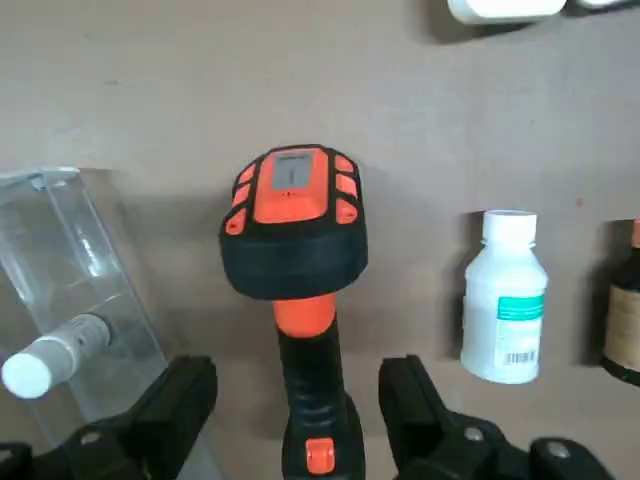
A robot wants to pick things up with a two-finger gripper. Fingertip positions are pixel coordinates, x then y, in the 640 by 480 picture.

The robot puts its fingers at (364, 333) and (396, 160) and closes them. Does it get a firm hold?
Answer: No

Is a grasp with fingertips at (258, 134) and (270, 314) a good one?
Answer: Yes

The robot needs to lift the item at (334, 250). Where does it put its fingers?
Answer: [[208, 238], [380, 220]]

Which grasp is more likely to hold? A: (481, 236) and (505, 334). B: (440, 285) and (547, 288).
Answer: B

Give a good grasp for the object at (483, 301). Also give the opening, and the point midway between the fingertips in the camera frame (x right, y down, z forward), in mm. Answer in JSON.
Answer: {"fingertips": [[425, 302], [557, 299]], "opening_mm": 84, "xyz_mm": [108, 37, 247]}

